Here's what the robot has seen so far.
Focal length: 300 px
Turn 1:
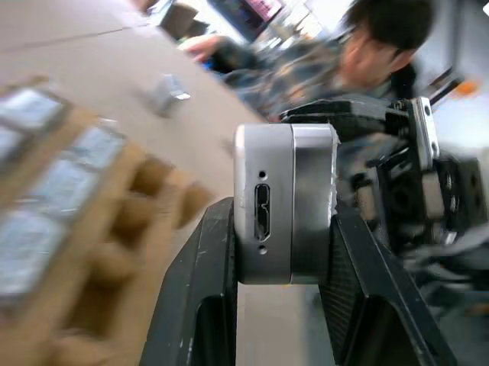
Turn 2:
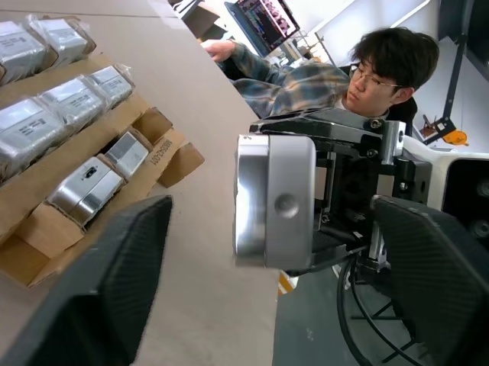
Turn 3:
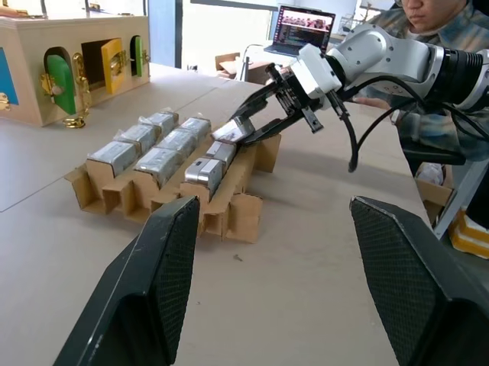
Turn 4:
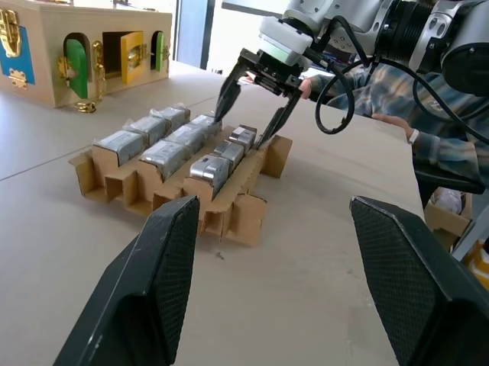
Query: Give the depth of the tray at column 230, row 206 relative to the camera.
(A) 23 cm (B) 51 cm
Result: (A)
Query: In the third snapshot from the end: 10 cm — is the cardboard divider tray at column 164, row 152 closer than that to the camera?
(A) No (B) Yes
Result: (A)
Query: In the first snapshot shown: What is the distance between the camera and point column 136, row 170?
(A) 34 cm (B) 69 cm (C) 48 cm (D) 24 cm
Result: (D)
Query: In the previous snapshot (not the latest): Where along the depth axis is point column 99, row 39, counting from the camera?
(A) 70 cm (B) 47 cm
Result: (B)
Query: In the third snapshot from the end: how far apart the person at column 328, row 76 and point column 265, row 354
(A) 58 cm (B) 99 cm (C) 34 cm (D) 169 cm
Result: (B)
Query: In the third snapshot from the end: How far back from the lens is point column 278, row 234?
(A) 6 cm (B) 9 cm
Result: (B)
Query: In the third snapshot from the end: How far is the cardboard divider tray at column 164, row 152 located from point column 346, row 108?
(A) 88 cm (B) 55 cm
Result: (A)
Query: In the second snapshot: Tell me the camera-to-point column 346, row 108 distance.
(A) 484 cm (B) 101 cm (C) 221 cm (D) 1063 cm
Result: (B)
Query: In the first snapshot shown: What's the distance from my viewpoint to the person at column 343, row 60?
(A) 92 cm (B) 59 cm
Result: (A)
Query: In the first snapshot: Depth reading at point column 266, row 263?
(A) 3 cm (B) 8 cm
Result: (B)
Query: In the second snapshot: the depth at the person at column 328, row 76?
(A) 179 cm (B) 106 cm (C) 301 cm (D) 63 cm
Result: (B)
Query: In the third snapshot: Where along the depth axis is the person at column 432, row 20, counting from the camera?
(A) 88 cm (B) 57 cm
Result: (A)
